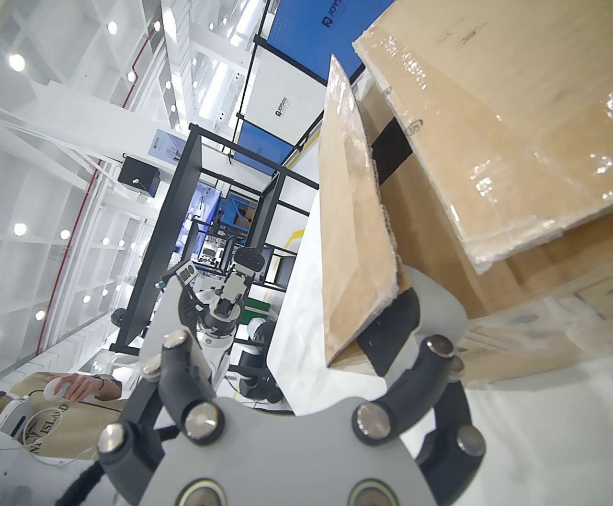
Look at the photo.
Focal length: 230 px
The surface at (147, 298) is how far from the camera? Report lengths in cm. The camera is 77.6 centimeters from the surface at (147, 298).
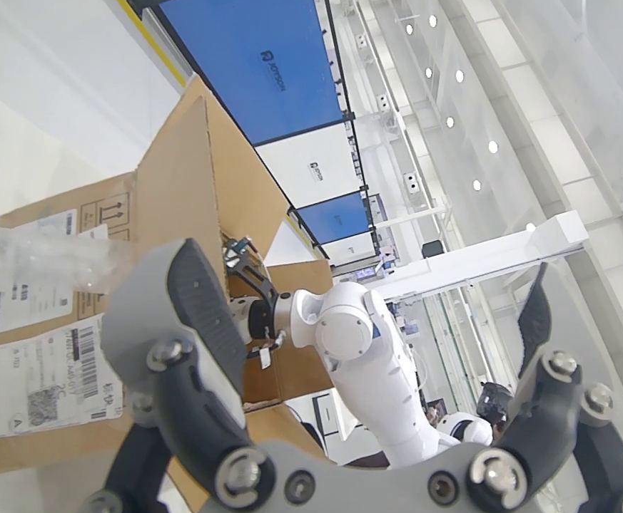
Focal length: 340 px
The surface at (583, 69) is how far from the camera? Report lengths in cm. The camera is 397.2 centimeters from the surface at (583, 69).
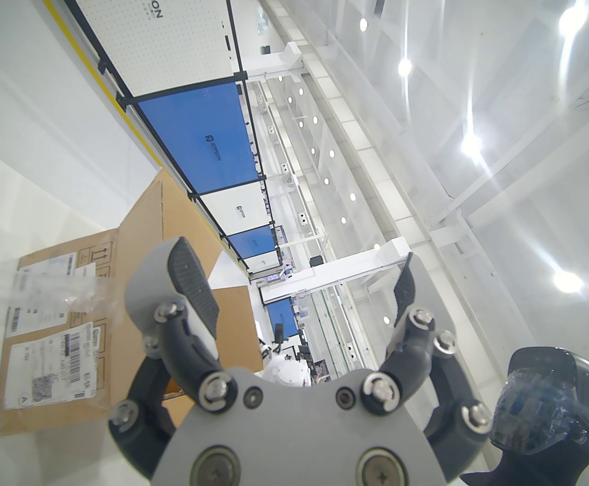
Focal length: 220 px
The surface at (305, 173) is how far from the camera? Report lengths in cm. The camera is 790.7 centimeters from the surface at (305, 173).
